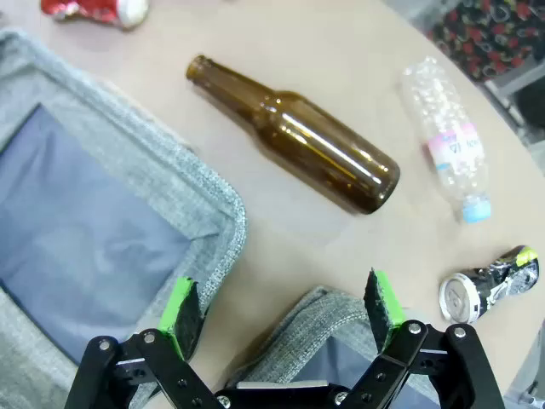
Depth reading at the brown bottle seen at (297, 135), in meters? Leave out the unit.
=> 0.230
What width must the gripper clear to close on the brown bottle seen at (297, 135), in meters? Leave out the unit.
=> 0.049
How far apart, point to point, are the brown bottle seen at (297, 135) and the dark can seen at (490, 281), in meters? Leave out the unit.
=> 0.232
